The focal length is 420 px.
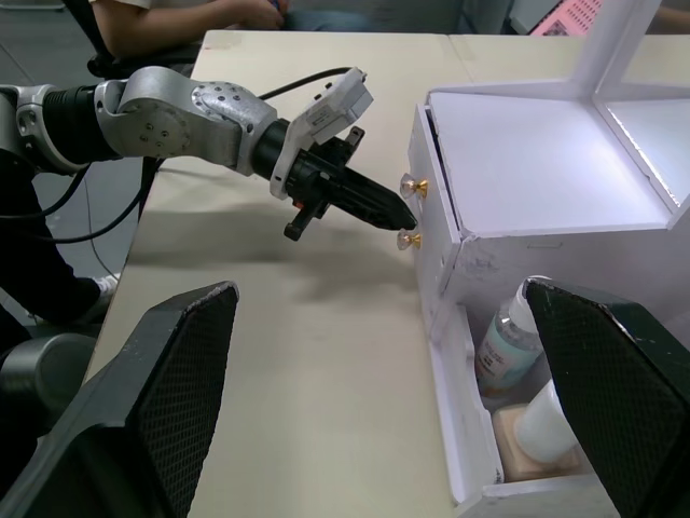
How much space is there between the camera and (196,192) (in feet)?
1.32

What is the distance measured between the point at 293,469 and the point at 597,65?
1.137ft

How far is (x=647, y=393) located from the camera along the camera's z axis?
64 millimetres

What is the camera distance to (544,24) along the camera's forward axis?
1180 millimetres

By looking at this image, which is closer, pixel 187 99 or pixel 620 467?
pixel 620 467

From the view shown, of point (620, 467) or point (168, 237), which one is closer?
point (620, 467)

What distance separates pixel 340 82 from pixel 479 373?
198 millimetres

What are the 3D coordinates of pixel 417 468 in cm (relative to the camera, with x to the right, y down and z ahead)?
(4.1, 12.3, 24.4)

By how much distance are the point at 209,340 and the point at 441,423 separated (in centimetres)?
21.6

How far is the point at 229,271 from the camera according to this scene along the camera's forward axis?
340 mm

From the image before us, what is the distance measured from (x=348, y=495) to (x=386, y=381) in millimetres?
73

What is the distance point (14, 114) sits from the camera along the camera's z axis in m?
0.32

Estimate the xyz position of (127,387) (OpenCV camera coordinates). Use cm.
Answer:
(-3.1, 1.9, 5.9)

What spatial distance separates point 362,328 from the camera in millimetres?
308

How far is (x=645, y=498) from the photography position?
65mm

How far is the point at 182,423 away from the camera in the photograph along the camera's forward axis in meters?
0.07

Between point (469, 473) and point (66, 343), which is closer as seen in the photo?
point (469, 473)

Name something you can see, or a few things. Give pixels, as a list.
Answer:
- seated person (183, 16)
